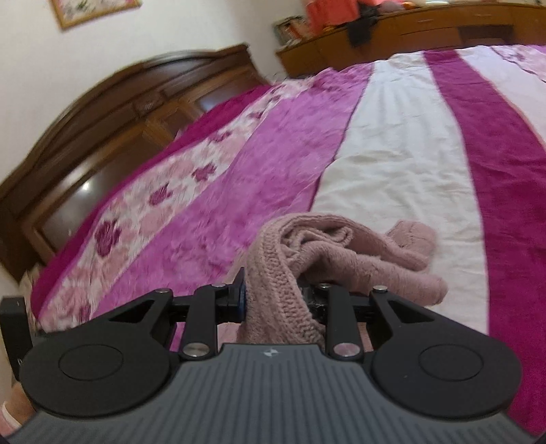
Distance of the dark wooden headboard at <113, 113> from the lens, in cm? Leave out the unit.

99.7

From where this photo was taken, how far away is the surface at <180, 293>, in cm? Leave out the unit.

42.2

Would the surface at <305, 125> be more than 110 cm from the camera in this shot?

Nope

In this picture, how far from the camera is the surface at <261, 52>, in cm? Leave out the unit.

203.3

